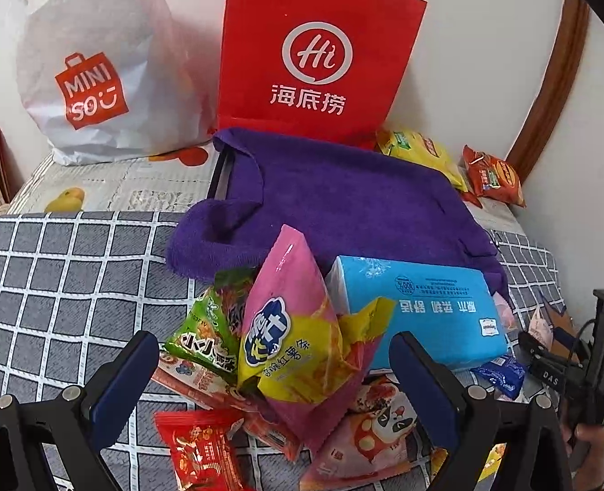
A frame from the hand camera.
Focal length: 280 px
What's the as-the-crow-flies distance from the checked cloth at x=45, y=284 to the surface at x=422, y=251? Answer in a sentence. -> The Euclidean distance from the checked cloth at x=45, y=284 to the surface at x=422, y=251 measures 39 cm.
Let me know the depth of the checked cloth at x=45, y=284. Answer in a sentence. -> The checked cloth at x=45, y=284 is at a depth of 17 cm.
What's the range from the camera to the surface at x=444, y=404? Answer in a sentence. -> From the lens, the surface at x=444, y=404 is about 6 cm away.
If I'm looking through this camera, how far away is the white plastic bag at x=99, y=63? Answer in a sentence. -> The white plastic bag at x=99, y=63 lies at roughly 19 cm from the camera.
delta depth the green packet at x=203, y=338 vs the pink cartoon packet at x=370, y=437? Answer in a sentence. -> The depth offset of the green packet at x=203, y=338 relative to the pink cartoon packet at x=370, y=437 is 4 cm.
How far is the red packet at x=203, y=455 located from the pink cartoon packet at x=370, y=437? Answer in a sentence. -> Going straight from the red packet at x=203, y=455 to the pink cartoon packet at x=370, y=437 covers 9 cm.
